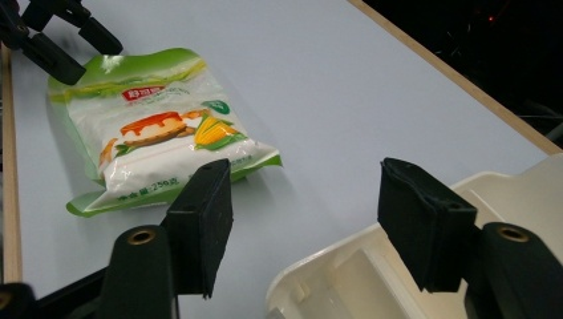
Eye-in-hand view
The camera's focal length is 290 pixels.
the spot at pixel (393,253) camera depth: 209 millimetres
the bag located at (160,133) depth from viewpoint: 205 millimetres
the tray located at (371,265) distance to camera: 151 millimetres
Distance (the spot at pixel (533,190), the bag located at (160,133)): 251 millimetres
lens-to-spot at pixel (238,27) distance: 405 millimetres
measured depth of the spot at pixel (377,263): 215 millimetres
